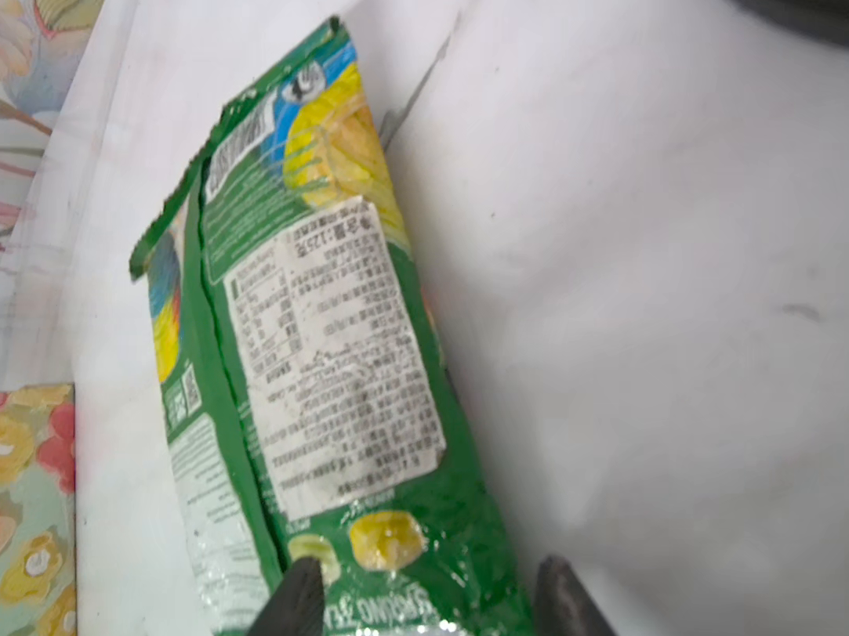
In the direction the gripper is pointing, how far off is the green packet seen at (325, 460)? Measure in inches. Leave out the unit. 0.9
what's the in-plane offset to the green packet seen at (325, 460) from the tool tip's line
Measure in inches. 0.8 to the left and 0.3 up
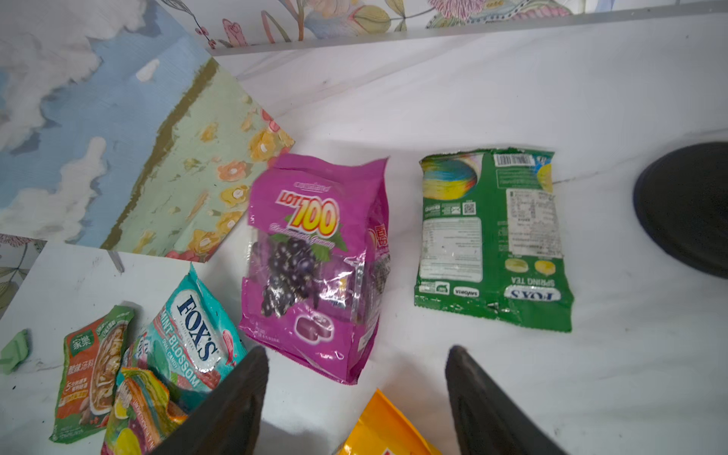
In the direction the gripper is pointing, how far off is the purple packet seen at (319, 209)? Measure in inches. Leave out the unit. 4.4
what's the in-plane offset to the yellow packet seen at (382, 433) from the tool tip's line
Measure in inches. 0.9 to the right and 5.6 down
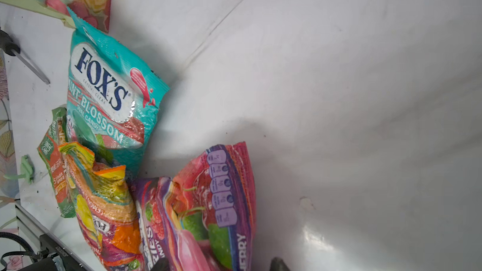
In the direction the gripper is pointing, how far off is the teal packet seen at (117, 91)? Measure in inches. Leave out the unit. 4.4
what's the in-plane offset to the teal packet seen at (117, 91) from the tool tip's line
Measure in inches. 3.2 to the left and 2.3 up
